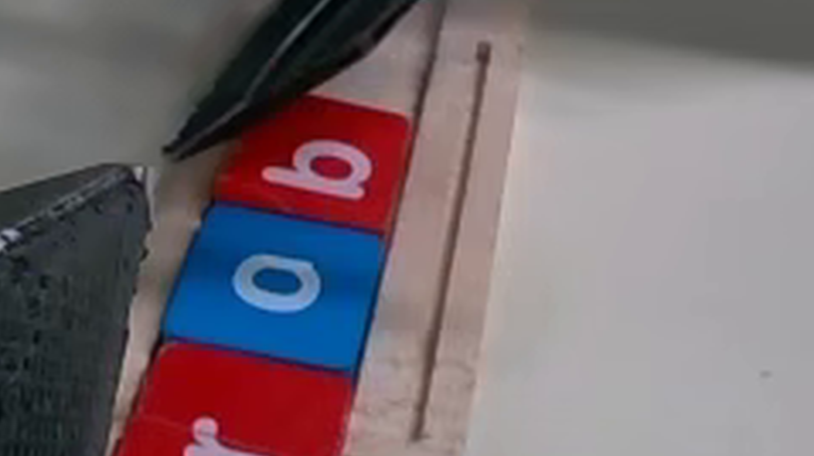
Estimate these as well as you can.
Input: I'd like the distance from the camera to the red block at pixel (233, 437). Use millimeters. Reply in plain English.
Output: From the lens, the red block at pixel (233, 437) is about 207 millimeters away.
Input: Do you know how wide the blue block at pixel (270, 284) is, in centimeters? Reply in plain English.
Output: Side to side, the width of the blue block at pixel (270, 284) is about 3.4 centimeters.
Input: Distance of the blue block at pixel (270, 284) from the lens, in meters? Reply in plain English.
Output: The distance between the lens and the blue block at pixel (270, 284) is 0.232 meters.
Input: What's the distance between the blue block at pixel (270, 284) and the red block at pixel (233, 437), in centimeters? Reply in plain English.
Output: Measured point to point, the blue block at pixel (270, 284) and the red block at pixel (233, 437) are 3.2 centimeters apart.
